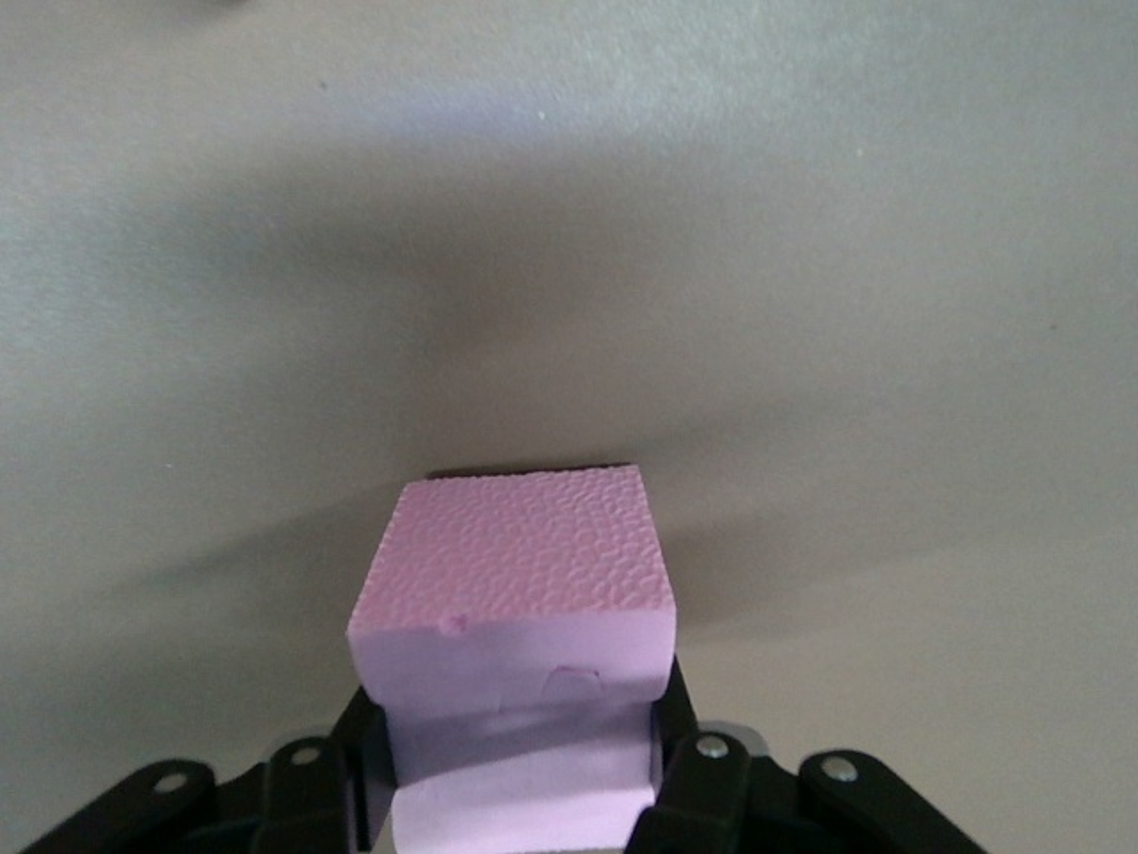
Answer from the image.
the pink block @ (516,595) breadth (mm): 57
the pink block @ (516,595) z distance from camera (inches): 4.9
